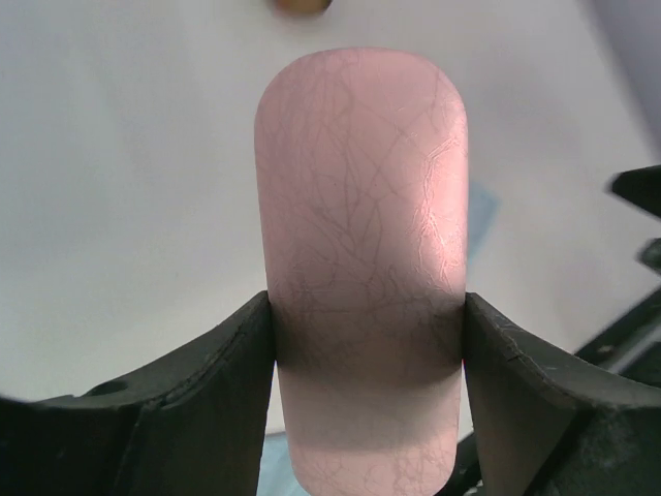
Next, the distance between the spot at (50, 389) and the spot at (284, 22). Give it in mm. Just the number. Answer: 341
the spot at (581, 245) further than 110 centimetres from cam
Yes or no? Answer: no
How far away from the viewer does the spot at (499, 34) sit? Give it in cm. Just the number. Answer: 49.1
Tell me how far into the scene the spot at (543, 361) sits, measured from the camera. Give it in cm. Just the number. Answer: 8.4
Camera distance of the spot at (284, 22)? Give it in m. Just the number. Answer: 0.407
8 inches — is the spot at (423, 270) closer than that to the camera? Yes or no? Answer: yes
